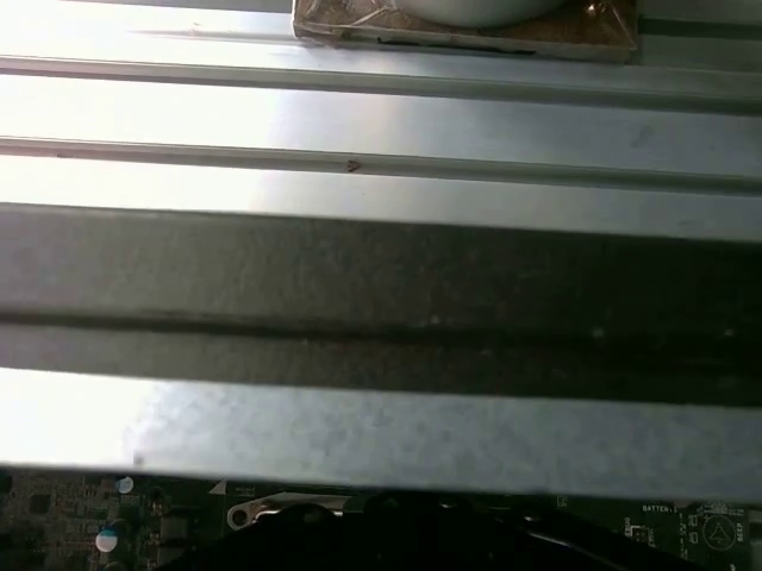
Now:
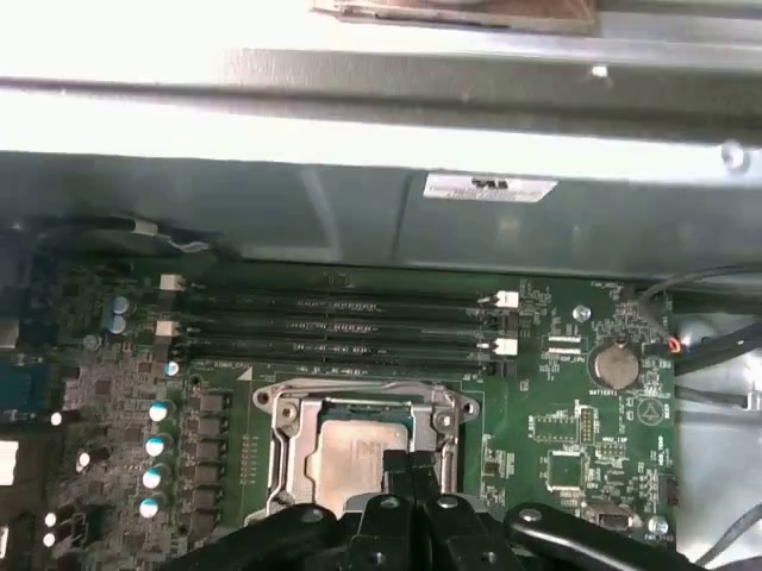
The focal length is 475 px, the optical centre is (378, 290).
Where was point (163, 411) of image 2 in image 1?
[115, 538]
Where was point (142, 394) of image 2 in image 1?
[89, 512]
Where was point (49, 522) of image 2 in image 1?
out of view
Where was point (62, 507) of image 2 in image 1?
out of view
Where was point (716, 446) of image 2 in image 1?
out of view
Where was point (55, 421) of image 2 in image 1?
out of view
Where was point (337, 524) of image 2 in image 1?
on the gripper
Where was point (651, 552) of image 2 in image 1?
on the gripper
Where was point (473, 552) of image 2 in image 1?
on the gripper
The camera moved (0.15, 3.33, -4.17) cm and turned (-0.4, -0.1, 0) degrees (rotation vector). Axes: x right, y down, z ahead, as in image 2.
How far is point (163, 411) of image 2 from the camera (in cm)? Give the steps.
In image 1: (115, 538)
Lens distortion: small
Without the rotation = (115, 538) rotated by (0.4, 0.1, 0) degrees = (117, 534)
Disparity in y = 534 - 411 = 123 px
Pixels from centre = 534 - 290 = 244 px
Depth = (focal length * move down - pixels from centre * move ahead) / disparity = (475 * 3.33 - 244 * (-4.17)) / 123 = (1581.75 - (-1017.48)) / 123 = 2599.23 / 123 = 21.1 cm
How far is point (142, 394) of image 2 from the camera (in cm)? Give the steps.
In image 1: (89, 512)
Lens distortion: small
Without the rotation = (89, 512) rotated by (0.4, 0.1, 0) degrees = (91, 508)
Disparity in y = 508 - 394 = 114 px
Pixels from centre = 508 - 290 = 218 px
Depth = (focal length * move down - pixels from centre * move ahead) / disparity = (475 * 3.33 - 218 * (-4.17)) / 114 = (1581.75 - (-909.06)) / 114 = 2490.81 / 114 = 21.8 cm
